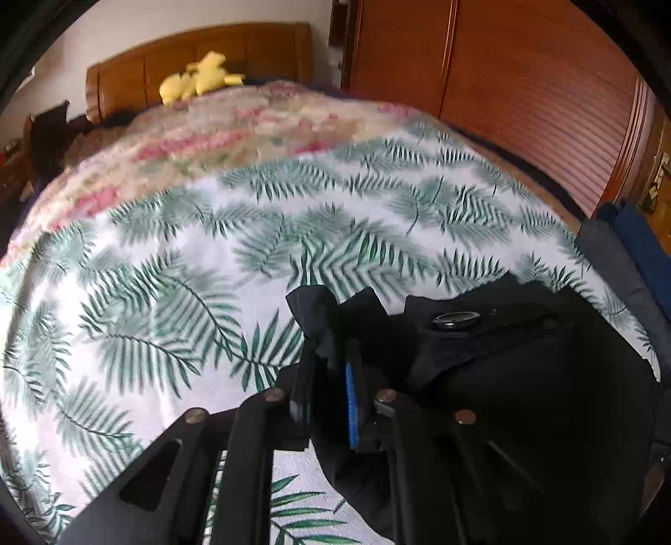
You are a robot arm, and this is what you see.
How far would I have to move to get from the surface at 365,218 to the surface at 199,326 in a straight line?
approximately 23.5 centimetres
what is distance between the surface at 319,78 and the surface at 168,410
approximately 194.7 centimetres
What's the camera's distance to the surface at 168,410?
approximately 14.6 centimetres
Need depth of the surface at 365,218 from the camera.
approximately 32.7 centimetres
Guess how far the surface at 253,247 is from the lens.
approximately 27.5 centimetres
